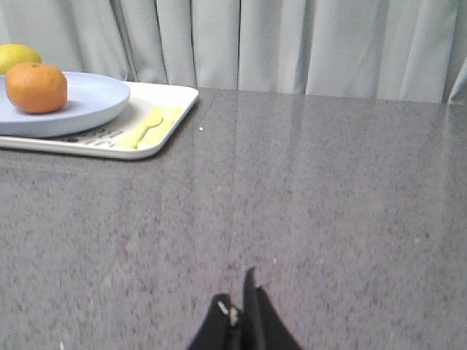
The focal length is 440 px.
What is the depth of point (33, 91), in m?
0.536
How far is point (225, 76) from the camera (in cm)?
73.9
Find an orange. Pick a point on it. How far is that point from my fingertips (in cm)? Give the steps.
Where the fingertips would meet: pixel (243, 326), depth ≈ 11.7 cm
Orange: pixel (36, 87), depth ≈ 53.6 cm
Forward = object depth - fingertip depth = 53.6 - 11.7 = 41.9 cm
Right of the fingertips ≈ -23.9 cm
Down from the fingertips ≈ -17.3 cm
Straight-line distance = sqrt(forward^2 + right^2 + down^2) = sqrt(41.9^2 + (-23.9)^2 + (-17.3)^2) = 51.2 cm
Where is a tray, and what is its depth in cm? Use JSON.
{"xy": [96, 143], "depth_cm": 50.5}
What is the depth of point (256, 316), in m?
0.097
